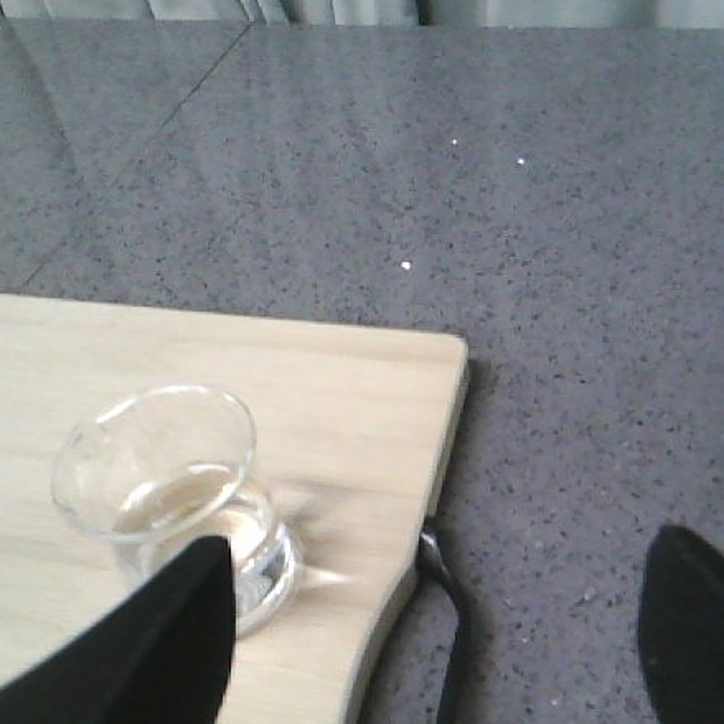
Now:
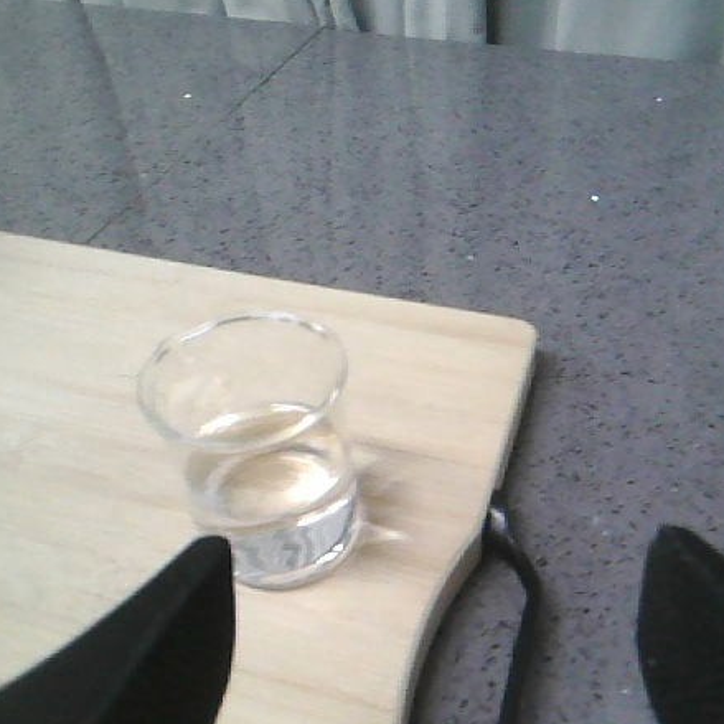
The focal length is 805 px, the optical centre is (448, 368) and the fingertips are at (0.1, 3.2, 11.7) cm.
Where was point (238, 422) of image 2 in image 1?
[161, 488]
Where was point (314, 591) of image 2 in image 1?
[251, 642]
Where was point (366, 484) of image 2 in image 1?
[301, 525]
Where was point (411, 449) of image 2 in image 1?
[344, 483]
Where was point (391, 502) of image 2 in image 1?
[325, 541]
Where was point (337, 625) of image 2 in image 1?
[274, 675]
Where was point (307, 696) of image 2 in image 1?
out of view
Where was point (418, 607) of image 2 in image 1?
[351, 648]
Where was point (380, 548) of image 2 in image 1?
[314, 591]
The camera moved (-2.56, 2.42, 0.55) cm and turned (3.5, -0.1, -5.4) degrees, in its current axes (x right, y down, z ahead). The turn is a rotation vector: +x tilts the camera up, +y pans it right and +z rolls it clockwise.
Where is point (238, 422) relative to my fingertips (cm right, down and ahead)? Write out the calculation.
In image 1: (161, 488)
Lens distortion: small
Without the rotation = (161, 488) rotated by (-3.5, 0.1, 5.4) degrees = (147, 511)
Parallax in x = 147 − 238 = -91 px
Pixels from centre = 147 − 448 = -301 px
Depth = (focal length × move right − pixels from centre × move ahead) / parallax = (805 × (-2.56) − (-301) × 0.55) / (-91) = (-2060.8 − (-165.55)) / (-91) = -1895.25 / (-91) = 20.8 cm
Right of the camera = (x − centre x) × depth / focal length = (238 − 448) × 20.8 / 805 = -5.4 cm
Down from the camera = (y − centre y) × depth / focal length = (422 − 368) × 20.8 / 805 = 1.4 cm
Offset = (right, down, depth) − fingertips = (-5.4, 1.4, 20.8) − (0.1, 3.2, 11.7) = (-5.5, -1.8, 9.1) cm
Is that point where the fingertips would close? no
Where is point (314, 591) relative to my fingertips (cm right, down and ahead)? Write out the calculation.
In image 1: (251, 642)
Lens distortion: small
Without the rotation = (251, 642) rotated by (-3.5, 0.1, 5.4) degrees = (220, 678)
Parallax in x = 220 − 314 = -94 px
Pixels from centre = 220 − 448 = -228 px
Depth = (focal length × move right − pixels from centre × move ahead) / parallax = (805 × (-2.56) − (-228) × 0.55) / (-94) = (-2060.8 − (-125.4)) / (-94) = -1935.4 / (-94) = 20.6 cm
Right of the camera = (x − centre x) × depth / focal length = (314 − 448) × 20.6 / 805 = -3.4 cm
Down from the camera = (y − centre y) × depth / focal length = (591 − 368) × 20.6 / 805 = 5.7 cm
Offset = (right, down, depth) − fingertips = (-3.4, 5.7, 20.6) − (0.1, 3.2, 11.7) = (-3.5, 2.5, 8.9) cm
Is that point where the fingertips would close? no
